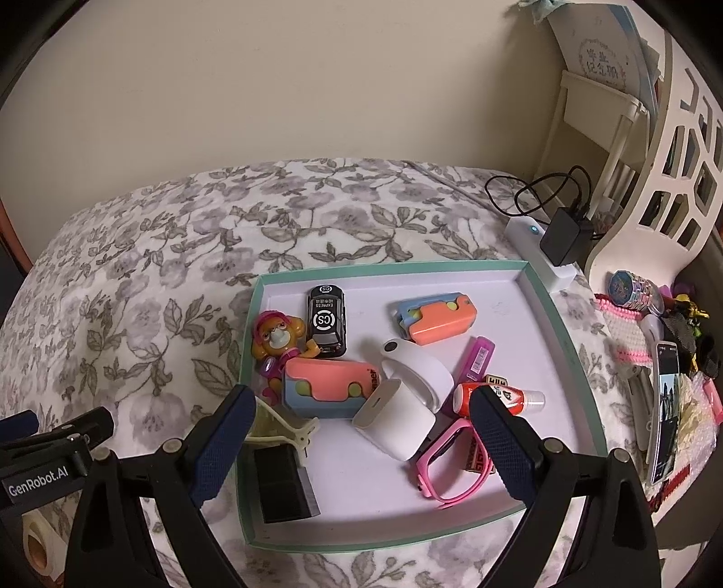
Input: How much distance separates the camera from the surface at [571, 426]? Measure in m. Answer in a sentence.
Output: The surface at [571, 426] sits about 0.187 metres away.
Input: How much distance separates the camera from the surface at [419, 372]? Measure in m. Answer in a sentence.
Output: The surface at [419, 372] sits about 0.178 metres away.
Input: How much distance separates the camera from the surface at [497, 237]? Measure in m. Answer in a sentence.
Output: The surface at [497, 237] sits about 0.337 metres away.
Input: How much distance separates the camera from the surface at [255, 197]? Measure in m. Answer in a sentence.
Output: The surface at [255, 197] sits about 0.390 metres away.
